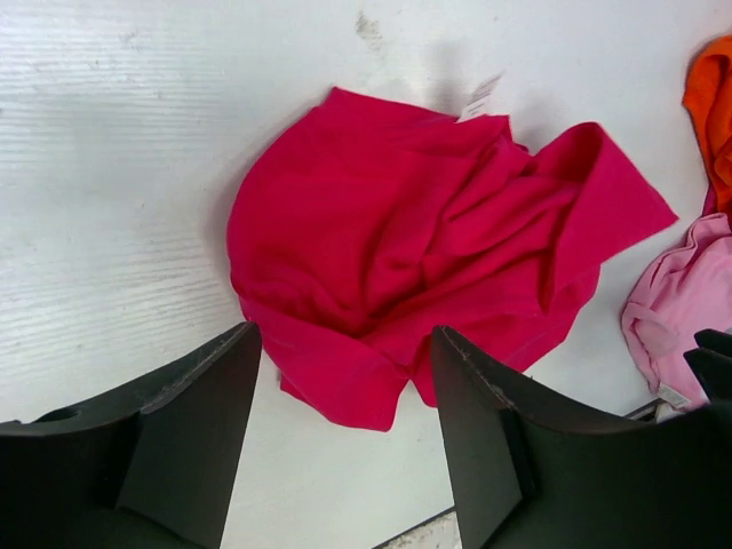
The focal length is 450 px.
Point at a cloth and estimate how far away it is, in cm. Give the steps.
Pixel: (390, 220)
Edge pixels: (277, 364), (524, 147)
Size in the image = √((524 − 277)² + (364 − 147)²) = 329 px
Real size ≈ 21.1 cm
Depth = focal length × real size ÷ size in the image = 450 × 21.1 ÷ 329 = 28.9 cm
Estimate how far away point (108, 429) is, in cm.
6.2
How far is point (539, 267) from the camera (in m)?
0.293
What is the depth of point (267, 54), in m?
0.242
